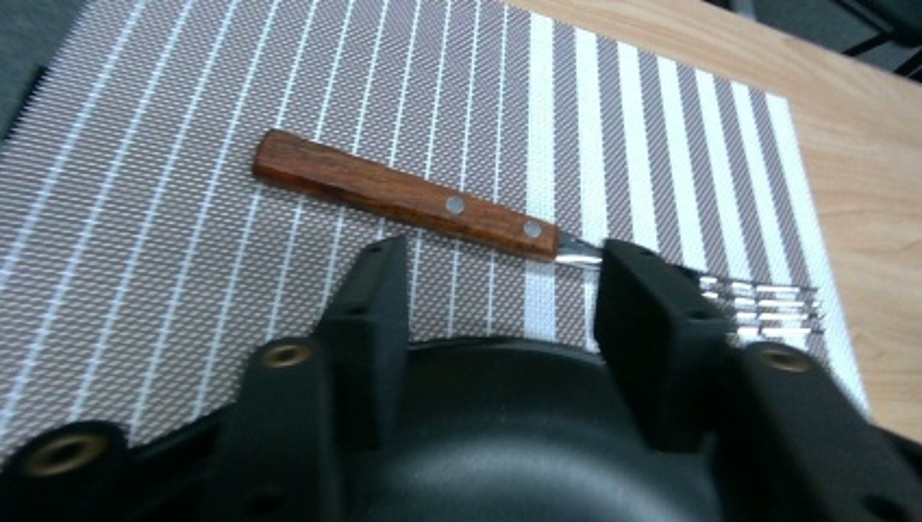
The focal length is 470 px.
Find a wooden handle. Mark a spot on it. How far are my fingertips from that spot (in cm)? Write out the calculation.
Where the fingertips would meet: at (501, 292), depth ≈ 11.4 cm
Wooden handle: at (303, 166), depth ≈ 14.3 cm
Forward = object depth − fingertip depth = 14.3 − 11.4 = 2.9 cm
Right of the fingertips ≈ -5.7 cm
Down from the fingertips ≈ -3.6 cm
Straight-line distance = √(forward² + right² + down²) = √(2.9² + (-5.7)² + (-3.6)²) = 7.3 cm
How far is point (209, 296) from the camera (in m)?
0.131
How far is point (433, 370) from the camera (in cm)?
10.1
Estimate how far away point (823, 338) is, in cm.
19.1
